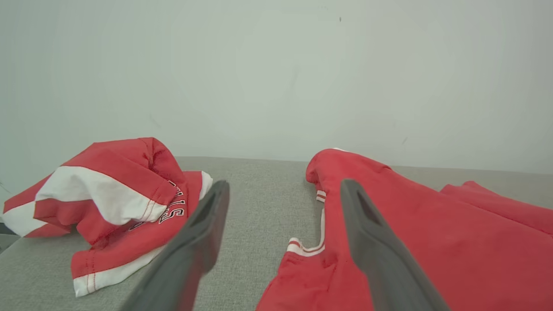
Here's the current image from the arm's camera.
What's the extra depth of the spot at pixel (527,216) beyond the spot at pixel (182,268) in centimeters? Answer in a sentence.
That's about 22.5 cm.
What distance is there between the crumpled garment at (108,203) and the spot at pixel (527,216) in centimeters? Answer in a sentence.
That's roughly 44.8 cm.
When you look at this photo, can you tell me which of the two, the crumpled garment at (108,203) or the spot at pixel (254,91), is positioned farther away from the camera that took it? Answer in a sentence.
The spot at pixel (254,91) lies farther out.
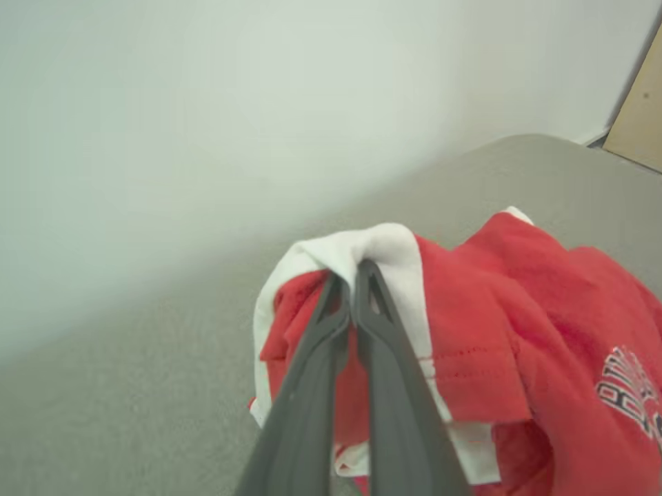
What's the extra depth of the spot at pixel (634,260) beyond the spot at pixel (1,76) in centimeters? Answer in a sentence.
That's about 7.4 cm.
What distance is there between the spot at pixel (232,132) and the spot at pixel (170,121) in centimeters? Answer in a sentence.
That's roughly 7.2 cm.
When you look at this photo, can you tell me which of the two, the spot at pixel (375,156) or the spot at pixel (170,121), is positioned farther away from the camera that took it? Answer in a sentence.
The spot at pixel (375,156) lies farther out.
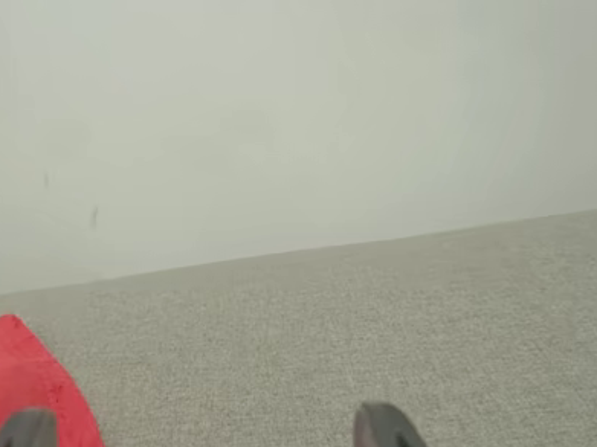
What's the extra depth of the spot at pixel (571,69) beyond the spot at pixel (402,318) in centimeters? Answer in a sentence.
That's about 26.0 cm.
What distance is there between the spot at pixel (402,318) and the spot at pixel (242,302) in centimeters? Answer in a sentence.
That's roughly 9.0 cm.
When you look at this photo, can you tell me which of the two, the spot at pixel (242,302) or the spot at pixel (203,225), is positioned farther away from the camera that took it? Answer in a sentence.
The spot at pixel (203,225) lies farther out.
